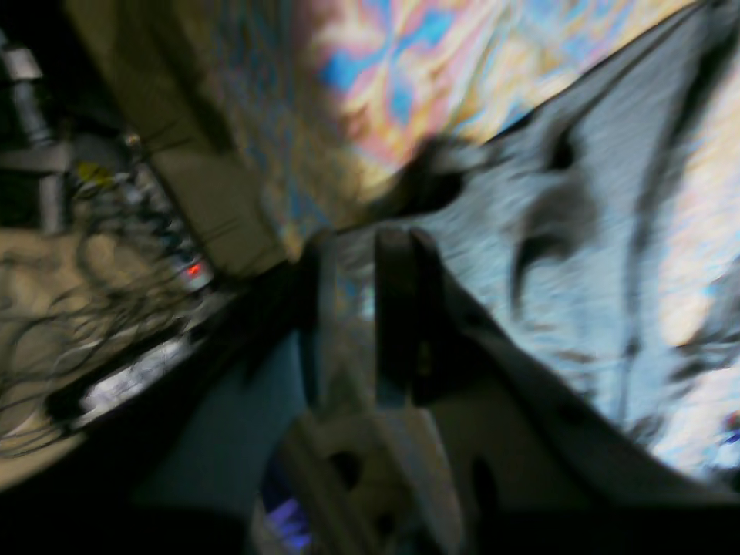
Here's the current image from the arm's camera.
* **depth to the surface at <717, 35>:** 29.6 cm.
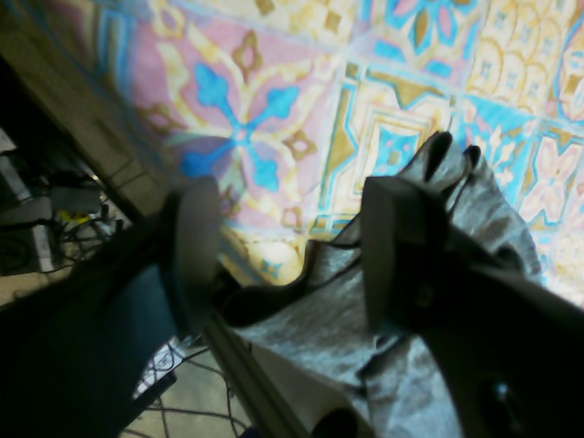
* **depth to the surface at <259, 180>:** 16.7 cm.
